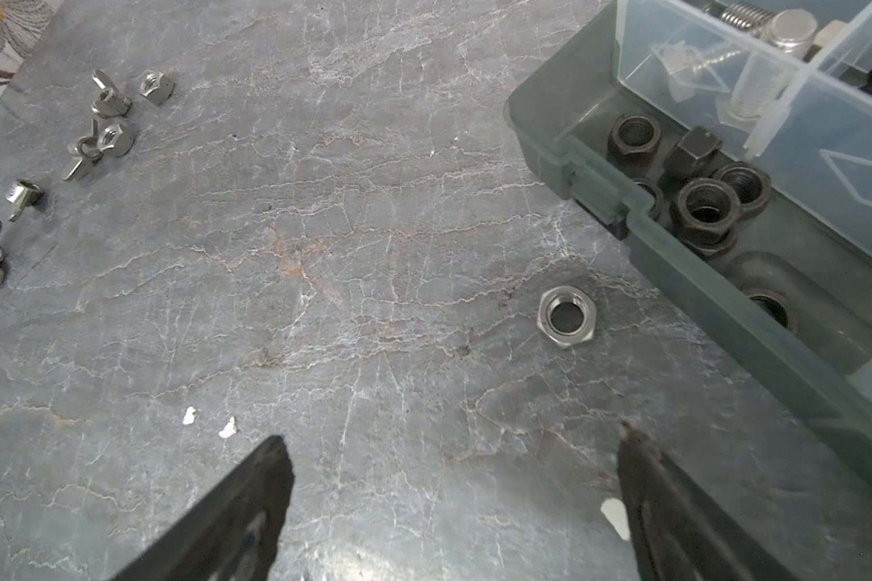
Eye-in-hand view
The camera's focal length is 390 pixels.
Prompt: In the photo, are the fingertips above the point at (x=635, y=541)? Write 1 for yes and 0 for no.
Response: 1

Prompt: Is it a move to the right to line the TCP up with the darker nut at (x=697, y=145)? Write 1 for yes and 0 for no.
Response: 1

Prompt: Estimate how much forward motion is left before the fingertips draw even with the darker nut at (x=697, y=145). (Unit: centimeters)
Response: 9.3 centimeters

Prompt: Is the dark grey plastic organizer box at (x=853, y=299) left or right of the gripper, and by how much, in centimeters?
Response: 14.9 centimeters to the right

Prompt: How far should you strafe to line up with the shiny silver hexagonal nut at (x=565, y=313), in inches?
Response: 2.0 inches to the right

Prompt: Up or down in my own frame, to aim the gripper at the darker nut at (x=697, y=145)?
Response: up

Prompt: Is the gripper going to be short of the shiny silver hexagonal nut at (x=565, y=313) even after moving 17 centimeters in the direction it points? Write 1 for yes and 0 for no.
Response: 0

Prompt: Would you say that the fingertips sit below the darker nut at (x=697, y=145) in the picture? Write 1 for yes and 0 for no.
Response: 1

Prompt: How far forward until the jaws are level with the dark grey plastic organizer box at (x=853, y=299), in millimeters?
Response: 54 millimeters

